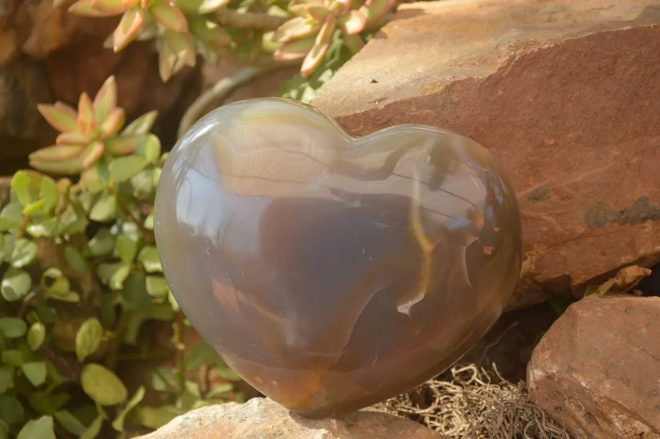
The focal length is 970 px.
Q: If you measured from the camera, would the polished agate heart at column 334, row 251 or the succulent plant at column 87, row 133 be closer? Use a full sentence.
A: Of the polished agate heart at column 334, row 251 and the succulent plant at column 87, row 133, the camera is closer to the polished agate heart.
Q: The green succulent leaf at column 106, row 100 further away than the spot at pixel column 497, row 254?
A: yes
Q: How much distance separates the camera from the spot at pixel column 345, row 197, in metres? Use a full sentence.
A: The camera is separated from the spot at pixel column 345, row 197 by 0.265 m.
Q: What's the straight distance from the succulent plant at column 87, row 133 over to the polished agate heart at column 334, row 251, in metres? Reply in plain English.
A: Straight-line distance, the succulent plant at column 87, row 133 to the polished agate heart at column 334, row 251: 0.149 m.
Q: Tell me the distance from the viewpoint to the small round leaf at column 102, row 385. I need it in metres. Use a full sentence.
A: From the viewpoint of this photo, the small round leaf at column 102, row 385 is 0.365 m away.
